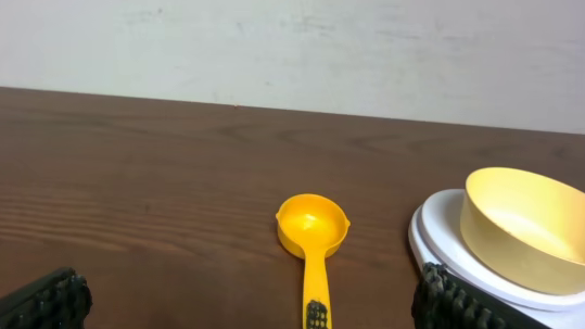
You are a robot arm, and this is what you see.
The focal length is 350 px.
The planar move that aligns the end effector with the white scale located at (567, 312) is 0.236 m right and 0.142 m down.
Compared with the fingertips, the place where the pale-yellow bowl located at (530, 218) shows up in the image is higher.
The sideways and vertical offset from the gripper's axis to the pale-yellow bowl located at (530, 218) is 0.258 m right and 0.115 m down.
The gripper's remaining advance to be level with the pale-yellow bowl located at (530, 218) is 0.201 m.
